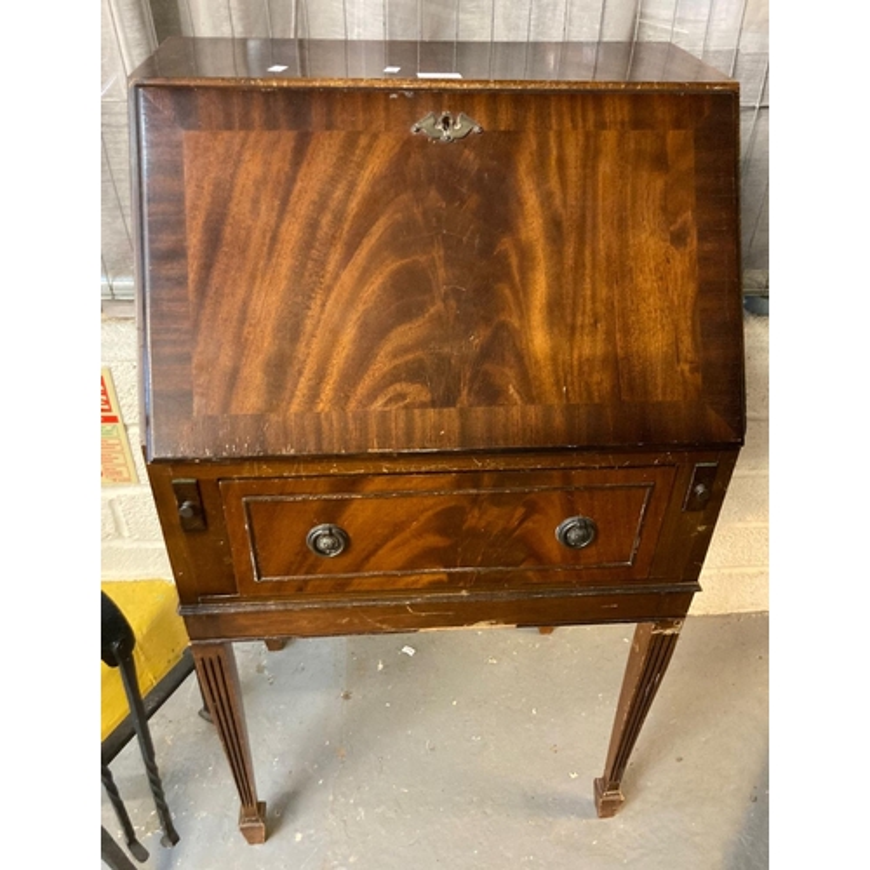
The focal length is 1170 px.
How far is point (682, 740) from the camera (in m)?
1.920
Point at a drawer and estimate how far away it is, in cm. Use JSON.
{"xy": [446, 529], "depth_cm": 137.3}
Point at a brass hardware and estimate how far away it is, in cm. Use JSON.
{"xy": [446, 126], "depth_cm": 126.9}
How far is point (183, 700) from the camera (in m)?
1.958
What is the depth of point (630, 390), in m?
1.315
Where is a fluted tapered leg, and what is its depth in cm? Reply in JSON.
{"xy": [232, 729], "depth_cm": 156.2}
